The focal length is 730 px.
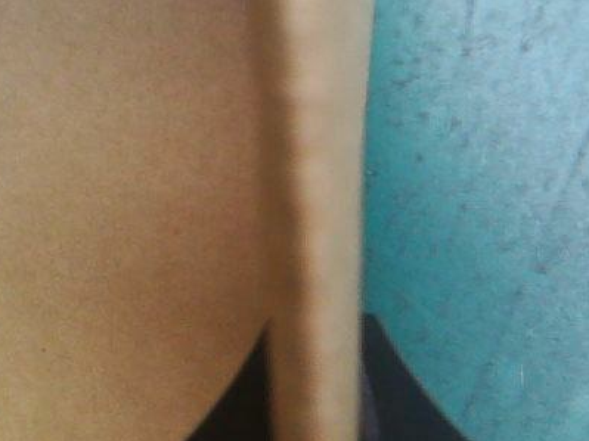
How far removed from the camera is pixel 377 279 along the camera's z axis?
0.21m

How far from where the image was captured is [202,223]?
0.494ft

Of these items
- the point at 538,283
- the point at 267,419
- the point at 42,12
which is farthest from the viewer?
the point at 538,283

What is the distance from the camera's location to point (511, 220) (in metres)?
0.20

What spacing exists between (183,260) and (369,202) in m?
0.07

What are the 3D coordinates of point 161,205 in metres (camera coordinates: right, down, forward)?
(-0.027, -0.003, 0.149)

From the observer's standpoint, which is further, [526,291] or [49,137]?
[526,291]

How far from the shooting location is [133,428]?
16.9cm

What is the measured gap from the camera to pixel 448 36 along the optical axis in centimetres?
20.4

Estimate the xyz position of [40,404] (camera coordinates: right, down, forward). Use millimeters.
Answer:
(-57, 41, 168)

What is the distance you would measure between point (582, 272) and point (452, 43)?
73 mm

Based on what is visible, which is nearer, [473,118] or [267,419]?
[267,419]

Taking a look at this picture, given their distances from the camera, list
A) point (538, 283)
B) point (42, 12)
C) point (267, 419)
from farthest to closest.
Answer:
point (538, 283) > point (42, 12) > point (267, 419)

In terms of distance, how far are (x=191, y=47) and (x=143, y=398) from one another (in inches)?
3.10

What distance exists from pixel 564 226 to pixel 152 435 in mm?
121

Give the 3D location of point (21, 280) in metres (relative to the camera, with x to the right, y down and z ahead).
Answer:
(-0.058, 0.013, 0.158)

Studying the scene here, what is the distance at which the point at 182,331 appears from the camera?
15.9 cm

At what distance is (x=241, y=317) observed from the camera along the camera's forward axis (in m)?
0.16

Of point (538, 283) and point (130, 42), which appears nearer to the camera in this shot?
point (130, 42)

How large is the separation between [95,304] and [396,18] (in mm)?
115

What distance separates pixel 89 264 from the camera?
0.15 meters

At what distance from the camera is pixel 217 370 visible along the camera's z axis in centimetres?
16.2

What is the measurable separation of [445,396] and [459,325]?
21 mm
